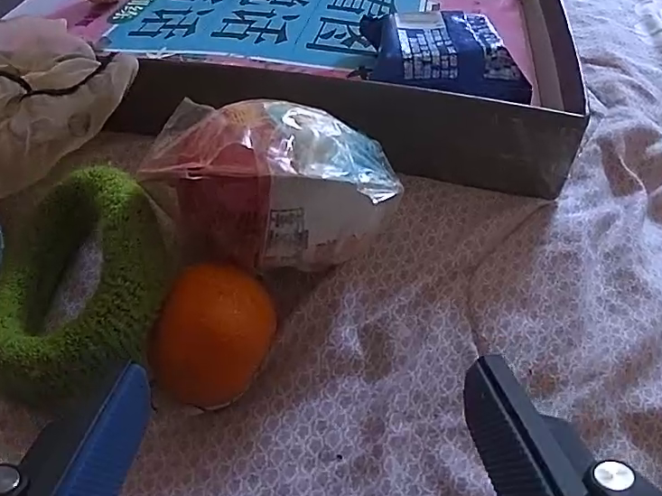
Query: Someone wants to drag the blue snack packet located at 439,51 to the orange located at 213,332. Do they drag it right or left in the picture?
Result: left
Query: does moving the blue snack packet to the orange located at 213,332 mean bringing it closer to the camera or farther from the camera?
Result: closer
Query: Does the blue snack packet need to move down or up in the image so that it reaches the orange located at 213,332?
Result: down
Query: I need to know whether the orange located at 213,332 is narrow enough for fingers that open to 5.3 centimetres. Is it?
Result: yes
